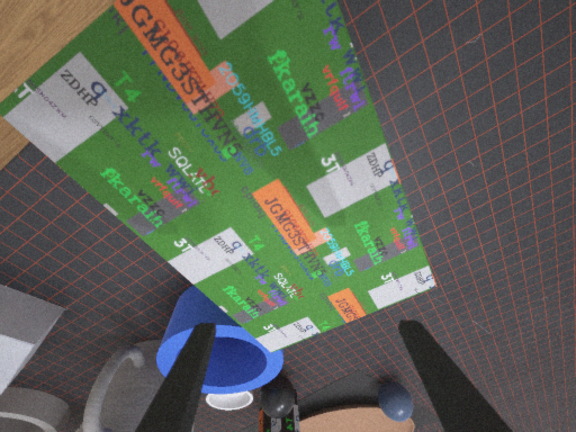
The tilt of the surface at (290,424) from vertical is 0 deg.
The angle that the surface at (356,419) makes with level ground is 0 deg.
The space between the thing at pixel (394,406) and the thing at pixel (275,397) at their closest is 11.6 cm.
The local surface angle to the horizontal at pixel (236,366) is 90 deg.
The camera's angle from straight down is 31 deg.
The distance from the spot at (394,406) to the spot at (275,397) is 15.3 cm.
